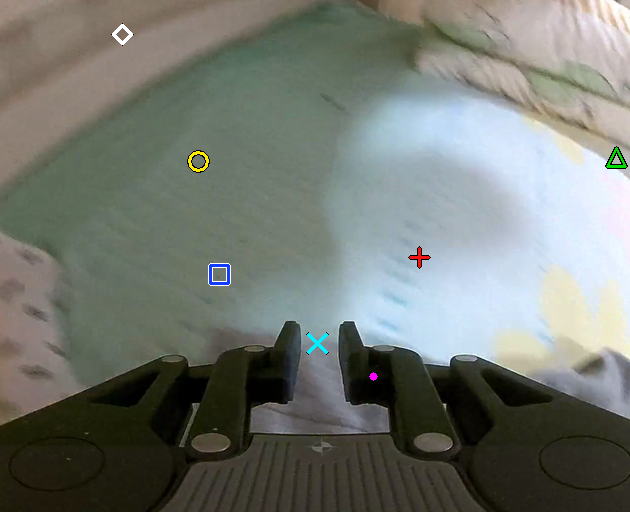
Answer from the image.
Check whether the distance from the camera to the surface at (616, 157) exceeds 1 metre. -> No.
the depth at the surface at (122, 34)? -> By my estimate, the surface at (122, 34) is 0.373 metres from the camera.
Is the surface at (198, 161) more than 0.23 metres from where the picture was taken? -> Yes.
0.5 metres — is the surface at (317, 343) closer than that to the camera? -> Yes.
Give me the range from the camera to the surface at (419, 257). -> The surface at (419, 257) sits 0.364 metres from the camera.
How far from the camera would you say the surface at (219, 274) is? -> The distance from the camera to the surface at (219, 274) is 0.325 metres.
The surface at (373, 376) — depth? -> From where the picture was taken, the surface at (373, 376) is about 0.096 metres away.
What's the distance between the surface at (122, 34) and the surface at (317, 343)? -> As the crow flies, the surface at (122, 34) to the surface at (317, 343) is 0.434 metres.
